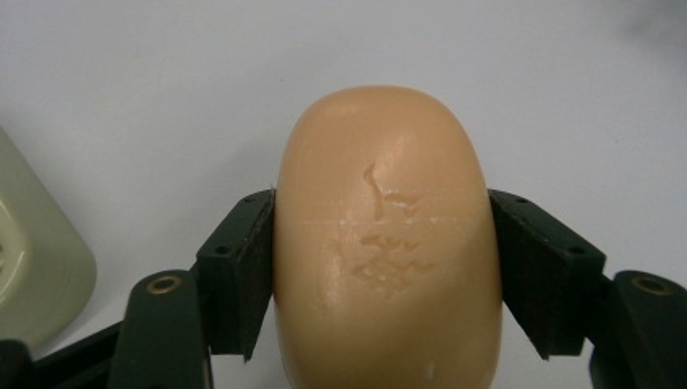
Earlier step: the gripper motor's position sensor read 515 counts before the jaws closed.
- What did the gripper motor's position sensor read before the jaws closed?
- It read 515 counts before the jaws closed.
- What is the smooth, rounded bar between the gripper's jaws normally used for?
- Washing hands or body
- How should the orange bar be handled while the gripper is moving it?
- Hold it with a firm but gentle grip, keeping it from slipping out without denting its surface.
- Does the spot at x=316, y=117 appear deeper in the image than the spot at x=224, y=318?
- yes
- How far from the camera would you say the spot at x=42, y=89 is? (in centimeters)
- around 17.6 centimetres
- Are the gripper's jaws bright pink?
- No, the gripper's jaws are black.
